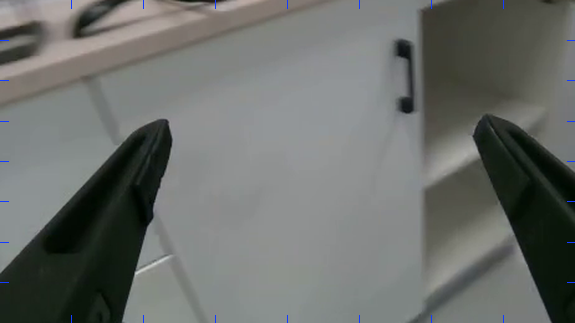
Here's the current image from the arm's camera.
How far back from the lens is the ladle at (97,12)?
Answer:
16.6 in
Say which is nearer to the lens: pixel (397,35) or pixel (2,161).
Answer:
Pixel (2,161)
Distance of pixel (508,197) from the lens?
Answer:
4.2 in
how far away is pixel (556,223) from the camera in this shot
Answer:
3.4 in
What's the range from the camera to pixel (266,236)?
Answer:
21.0 in
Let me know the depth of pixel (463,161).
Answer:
28.4 in
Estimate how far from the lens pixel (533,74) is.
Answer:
32.2 in
